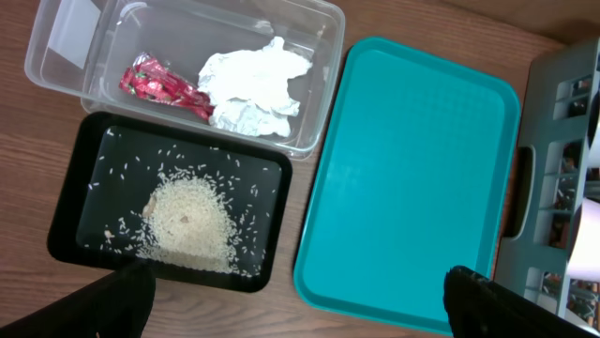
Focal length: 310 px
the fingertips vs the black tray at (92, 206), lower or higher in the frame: Lower.
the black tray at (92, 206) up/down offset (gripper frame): 14.7cm down.
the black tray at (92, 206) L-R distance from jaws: 27.7cm left.
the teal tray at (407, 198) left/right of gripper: Right.
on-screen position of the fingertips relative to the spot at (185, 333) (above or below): Above.
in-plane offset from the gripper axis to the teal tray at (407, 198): 16.6cm right, 17.6cm down.
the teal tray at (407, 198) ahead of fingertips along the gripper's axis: 33.5cm.
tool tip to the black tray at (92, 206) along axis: 26.7cm.
